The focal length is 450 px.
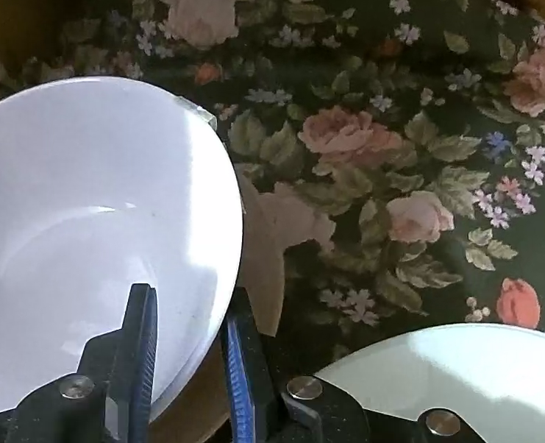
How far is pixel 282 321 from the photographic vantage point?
19.4cm

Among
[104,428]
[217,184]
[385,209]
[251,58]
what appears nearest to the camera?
[104,428]

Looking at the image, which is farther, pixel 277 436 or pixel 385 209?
pixel 385 209

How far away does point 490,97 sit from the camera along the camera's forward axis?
27.1 centimetres

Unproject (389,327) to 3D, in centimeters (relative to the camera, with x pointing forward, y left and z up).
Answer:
(19.0, -5.2, -4.6)

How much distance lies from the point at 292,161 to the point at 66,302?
0.466ft

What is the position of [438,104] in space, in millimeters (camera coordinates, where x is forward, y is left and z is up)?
(270, -108, 71)

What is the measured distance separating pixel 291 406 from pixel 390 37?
225 mm

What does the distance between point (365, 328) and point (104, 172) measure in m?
0.12

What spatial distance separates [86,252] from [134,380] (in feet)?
0.32

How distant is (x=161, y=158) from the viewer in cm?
14.9

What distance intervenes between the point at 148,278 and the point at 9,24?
24.7 centimetres

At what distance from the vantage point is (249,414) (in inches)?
3.01

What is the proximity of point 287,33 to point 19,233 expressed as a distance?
0.18m

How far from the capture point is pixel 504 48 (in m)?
0.24

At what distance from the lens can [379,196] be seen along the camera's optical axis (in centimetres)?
23.2

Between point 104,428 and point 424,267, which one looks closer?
point 104,428

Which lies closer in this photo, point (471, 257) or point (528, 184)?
point (471, 257)

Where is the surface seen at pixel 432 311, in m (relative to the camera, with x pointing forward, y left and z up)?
(0.192, -0.072, -0.040)

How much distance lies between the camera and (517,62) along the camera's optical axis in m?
0.24

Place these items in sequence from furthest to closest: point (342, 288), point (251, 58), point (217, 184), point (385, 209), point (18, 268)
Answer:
point (251, 58)
point (385, 209)
point (342, 288)
point (18, 268)
point (217, 184)

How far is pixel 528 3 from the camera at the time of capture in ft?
0.92

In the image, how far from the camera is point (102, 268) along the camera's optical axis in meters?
0.16
